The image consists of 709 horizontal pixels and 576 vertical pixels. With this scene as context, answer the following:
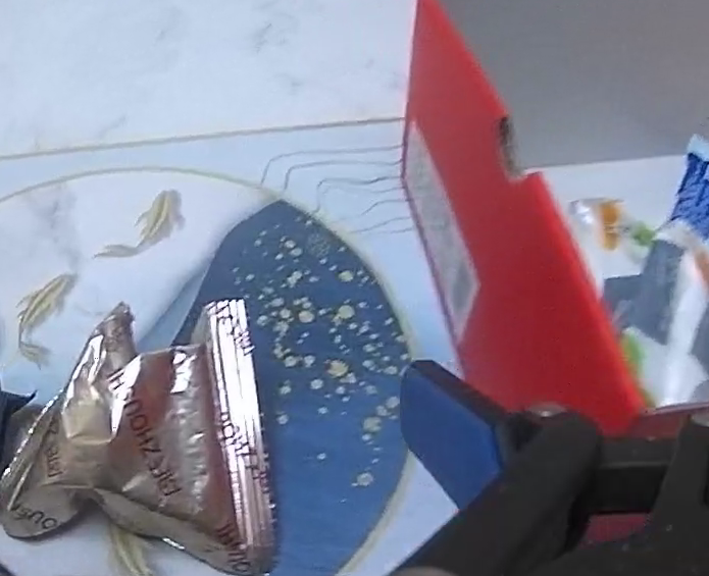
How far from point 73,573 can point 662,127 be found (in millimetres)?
358

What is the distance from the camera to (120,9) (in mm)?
479

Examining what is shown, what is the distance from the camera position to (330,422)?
0.957 ft

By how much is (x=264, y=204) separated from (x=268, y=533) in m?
0.17

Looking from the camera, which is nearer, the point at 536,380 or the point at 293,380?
the point at 536,380

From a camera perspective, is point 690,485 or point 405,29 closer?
point 690,485

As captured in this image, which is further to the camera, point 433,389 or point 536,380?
point 536,380

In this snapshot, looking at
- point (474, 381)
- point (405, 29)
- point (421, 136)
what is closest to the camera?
point (474, 381)

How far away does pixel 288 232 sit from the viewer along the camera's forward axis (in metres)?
0.35

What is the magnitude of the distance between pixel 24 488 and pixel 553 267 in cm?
18.3

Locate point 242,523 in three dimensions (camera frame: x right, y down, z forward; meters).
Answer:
(-0.035, 0.079, 0.243)

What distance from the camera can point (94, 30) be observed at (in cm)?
46.2

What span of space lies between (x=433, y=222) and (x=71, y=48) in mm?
274

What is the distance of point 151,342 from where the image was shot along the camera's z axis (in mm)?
308

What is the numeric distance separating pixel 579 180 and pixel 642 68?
6.7cm

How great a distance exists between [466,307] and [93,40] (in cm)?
31.1

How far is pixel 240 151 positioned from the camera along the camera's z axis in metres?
0.39

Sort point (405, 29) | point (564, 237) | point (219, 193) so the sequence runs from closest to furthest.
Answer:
point (564, 237) < point (219, 193) < point (405, 29)

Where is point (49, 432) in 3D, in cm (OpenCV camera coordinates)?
(-10.1, 5.1, 24.0)

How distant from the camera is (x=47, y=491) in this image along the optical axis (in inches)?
9.13

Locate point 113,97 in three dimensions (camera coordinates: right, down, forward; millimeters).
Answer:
(-138, -110, 414)

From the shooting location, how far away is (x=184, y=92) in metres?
0.42

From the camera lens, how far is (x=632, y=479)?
8.8 centimetres
